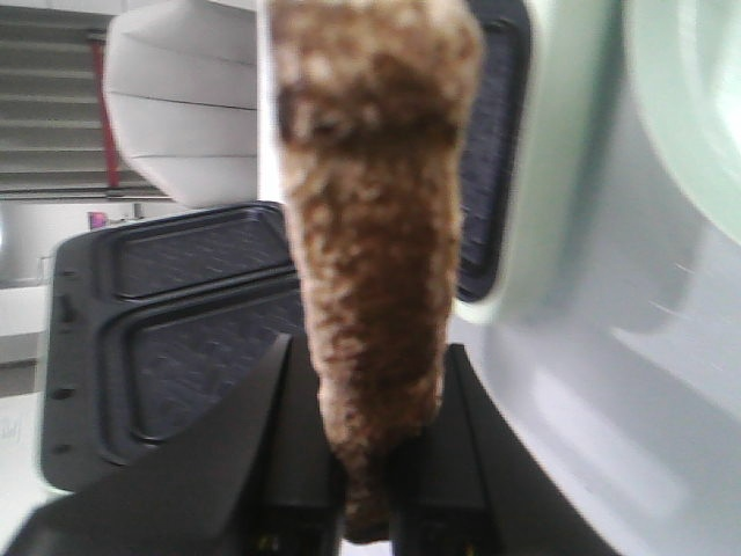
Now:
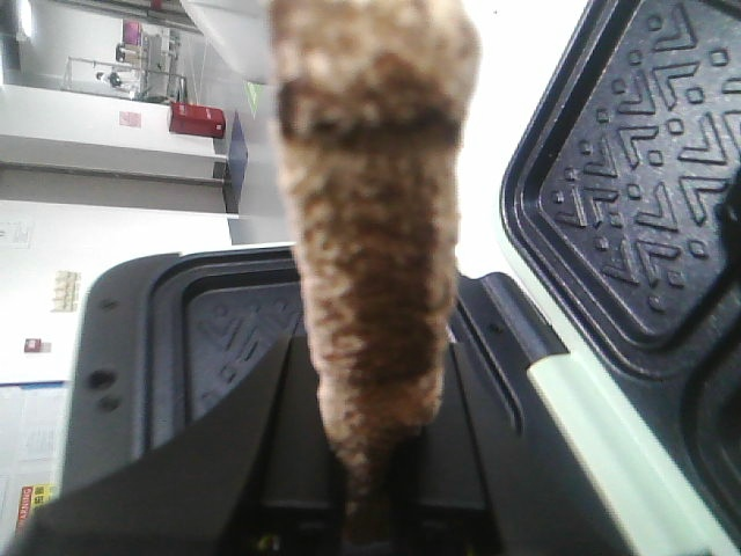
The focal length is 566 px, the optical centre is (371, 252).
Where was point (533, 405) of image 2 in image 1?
hidden
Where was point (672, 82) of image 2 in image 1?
hidden
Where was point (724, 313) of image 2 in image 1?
hidden
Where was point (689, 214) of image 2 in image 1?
hidden
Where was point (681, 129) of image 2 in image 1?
hidden
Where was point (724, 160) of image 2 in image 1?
hidden
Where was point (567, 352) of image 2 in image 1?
hidden
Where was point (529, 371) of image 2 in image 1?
hidden
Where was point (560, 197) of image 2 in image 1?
hidden
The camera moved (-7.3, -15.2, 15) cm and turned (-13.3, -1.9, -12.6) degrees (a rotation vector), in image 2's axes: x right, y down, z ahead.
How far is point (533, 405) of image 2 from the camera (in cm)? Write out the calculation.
Same point in image 1: hidden, so can't triangulate
Estimated depth ≈ 21.4 cm
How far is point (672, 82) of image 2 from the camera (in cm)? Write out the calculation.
Same point in image 1: hidden, so can't triangulate
Estimated depth ≈ 20.2 cm
